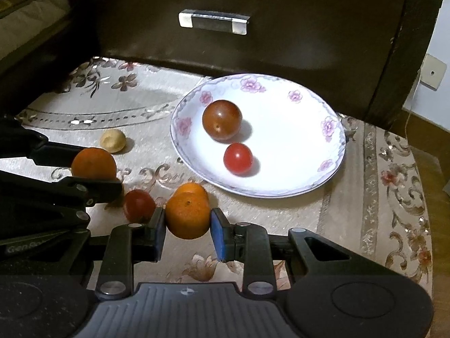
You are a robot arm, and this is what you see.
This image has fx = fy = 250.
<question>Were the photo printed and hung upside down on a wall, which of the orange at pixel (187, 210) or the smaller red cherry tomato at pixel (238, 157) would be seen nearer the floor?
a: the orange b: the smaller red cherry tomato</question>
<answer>b: the smaller red cherry tomato</answer>
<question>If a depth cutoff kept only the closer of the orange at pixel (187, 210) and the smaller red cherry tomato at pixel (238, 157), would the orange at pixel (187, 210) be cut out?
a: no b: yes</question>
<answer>a: no</answer>
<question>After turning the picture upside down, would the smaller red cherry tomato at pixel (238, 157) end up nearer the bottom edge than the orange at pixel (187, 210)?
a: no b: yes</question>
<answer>b: yes</answer>
